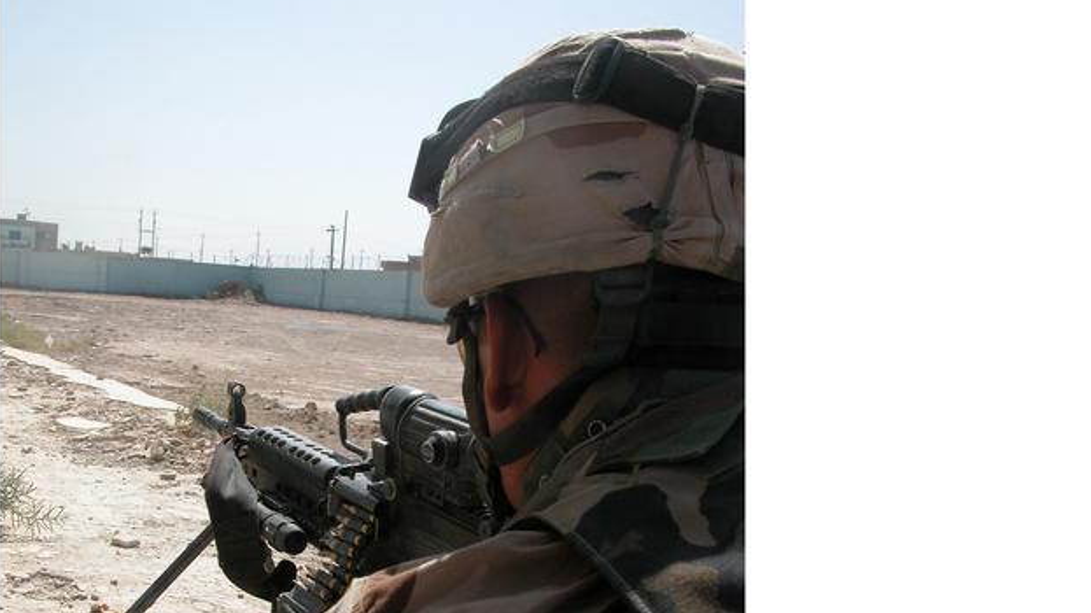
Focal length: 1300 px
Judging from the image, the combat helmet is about 0.9ft long.
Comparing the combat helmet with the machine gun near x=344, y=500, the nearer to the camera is the combat helmet.
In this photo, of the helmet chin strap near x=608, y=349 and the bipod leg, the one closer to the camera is the helmet chin strap.
